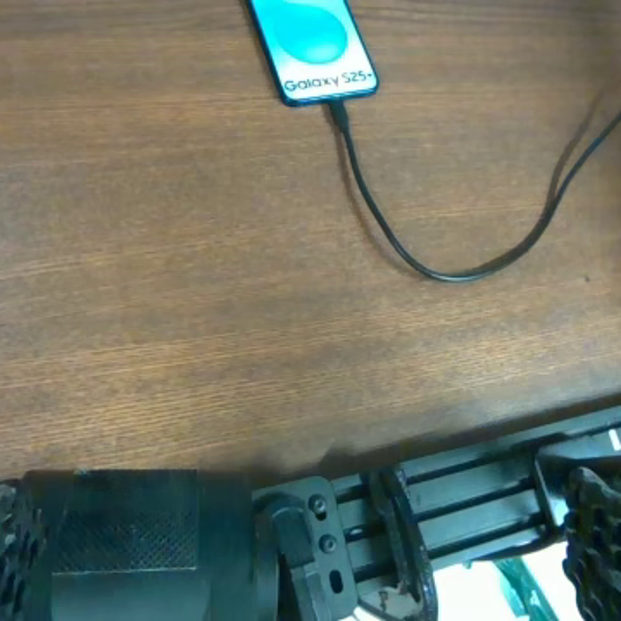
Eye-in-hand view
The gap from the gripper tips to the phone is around thirty-seven centimetres.
